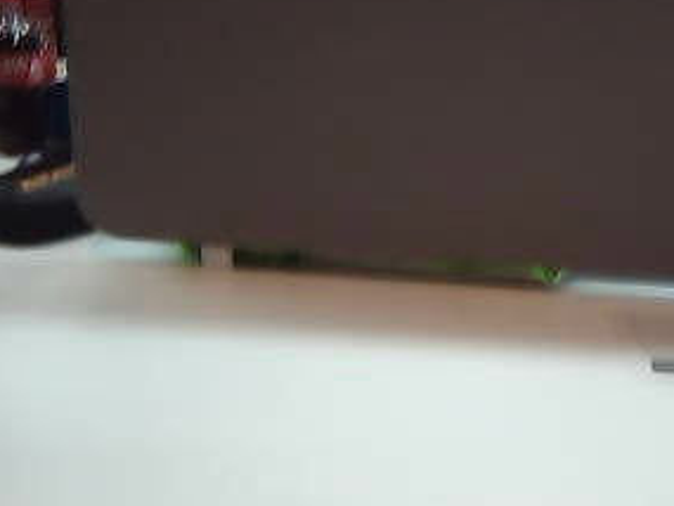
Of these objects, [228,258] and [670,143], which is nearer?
[670,143]

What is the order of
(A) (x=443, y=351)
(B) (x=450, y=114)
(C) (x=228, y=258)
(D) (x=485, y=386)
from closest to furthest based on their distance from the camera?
(D) (x=485, y=386), (A) (x=443, y=351), (B) (x=450, y=114), (C) (x=228, y=258)

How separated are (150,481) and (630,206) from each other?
0.429 meters

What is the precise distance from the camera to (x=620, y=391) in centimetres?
69.0

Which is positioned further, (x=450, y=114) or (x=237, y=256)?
(x=237, y=256)

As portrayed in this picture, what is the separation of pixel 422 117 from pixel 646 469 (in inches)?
12.69

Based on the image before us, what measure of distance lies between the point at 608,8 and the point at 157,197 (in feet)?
1.185

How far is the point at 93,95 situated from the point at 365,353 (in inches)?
10.91

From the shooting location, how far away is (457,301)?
0.831 m

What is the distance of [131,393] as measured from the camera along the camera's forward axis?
2.200 ft

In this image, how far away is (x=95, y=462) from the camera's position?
1.949ft

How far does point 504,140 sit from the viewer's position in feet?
2.620

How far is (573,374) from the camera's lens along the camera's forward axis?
2.337 ft

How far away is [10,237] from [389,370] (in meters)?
0.361

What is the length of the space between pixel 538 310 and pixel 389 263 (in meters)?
0.126

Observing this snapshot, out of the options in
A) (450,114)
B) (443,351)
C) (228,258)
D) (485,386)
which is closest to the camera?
(485,386)

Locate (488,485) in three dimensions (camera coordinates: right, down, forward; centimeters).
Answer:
(8.3, 12.8, 57.9)

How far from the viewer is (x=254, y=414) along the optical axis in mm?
648

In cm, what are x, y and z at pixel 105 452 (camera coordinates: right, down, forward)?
(-12.7, 11.1, 60.5)

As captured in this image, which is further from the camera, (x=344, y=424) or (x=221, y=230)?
(x=221, y=230)

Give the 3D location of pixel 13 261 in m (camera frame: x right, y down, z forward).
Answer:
(-0.248, 0.008, 0.873)

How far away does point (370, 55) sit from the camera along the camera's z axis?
0.786 meters

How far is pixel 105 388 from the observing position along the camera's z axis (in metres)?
0.677
